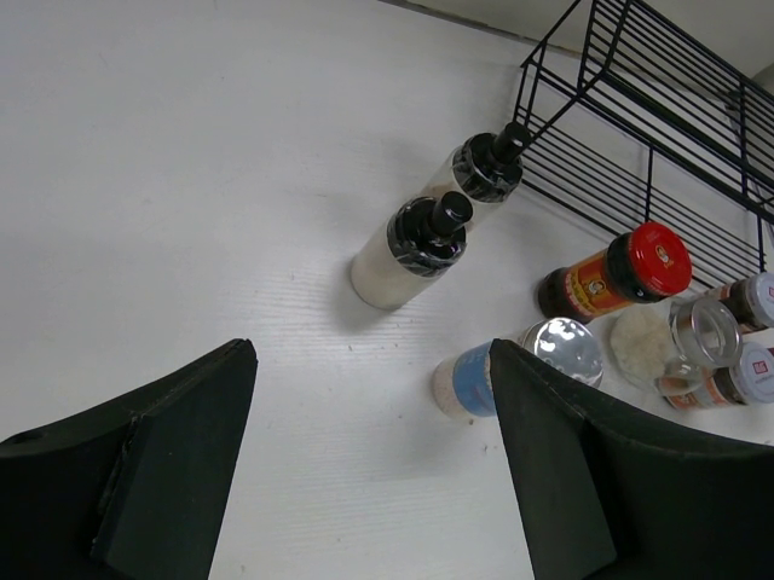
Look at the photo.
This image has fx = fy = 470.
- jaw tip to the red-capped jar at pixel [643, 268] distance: 32.5 centimeters
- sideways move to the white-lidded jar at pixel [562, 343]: Right: 11.9 centimeters
